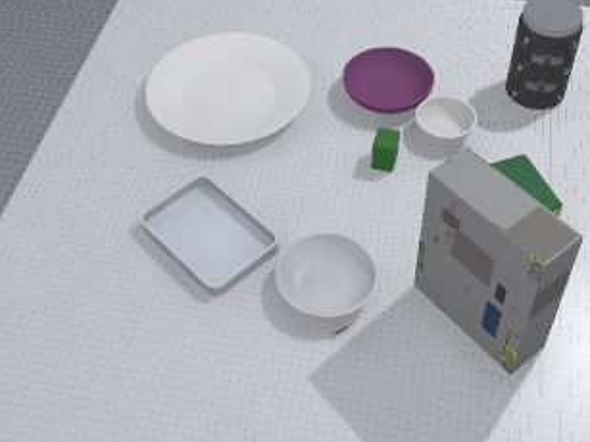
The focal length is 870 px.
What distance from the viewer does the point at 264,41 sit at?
134.1 cm

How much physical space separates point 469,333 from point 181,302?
0.344 m

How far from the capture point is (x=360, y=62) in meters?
1.302

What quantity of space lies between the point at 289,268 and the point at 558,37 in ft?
1.560

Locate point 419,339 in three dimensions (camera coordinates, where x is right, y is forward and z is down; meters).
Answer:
(0.145, 1.033, 0.136)

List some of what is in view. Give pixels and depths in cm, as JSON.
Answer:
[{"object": "jar", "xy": [544, 50], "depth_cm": 117.1}, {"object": "bowl", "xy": [444, 120], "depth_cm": 124.9}, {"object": "plate", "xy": [227, 89], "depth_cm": 130.0}, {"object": "box", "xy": [492, 258], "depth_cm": 90.4}]

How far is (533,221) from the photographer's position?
34.32 inches

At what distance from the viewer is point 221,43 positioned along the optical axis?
1.347m

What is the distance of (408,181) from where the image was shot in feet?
3.883

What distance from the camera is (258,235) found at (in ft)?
3.702

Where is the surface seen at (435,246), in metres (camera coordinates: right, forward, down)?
(0.157, 0.988, 0.028)

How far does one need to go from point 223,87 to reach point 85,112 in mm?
209

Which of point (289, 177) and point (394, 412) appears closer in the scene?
point (394, 412)

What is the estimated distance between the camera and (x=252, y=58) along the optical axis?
4.383 feet

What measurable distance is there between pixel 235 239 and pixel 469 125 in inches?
14.59

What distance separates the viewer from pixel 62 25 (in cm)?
262.3
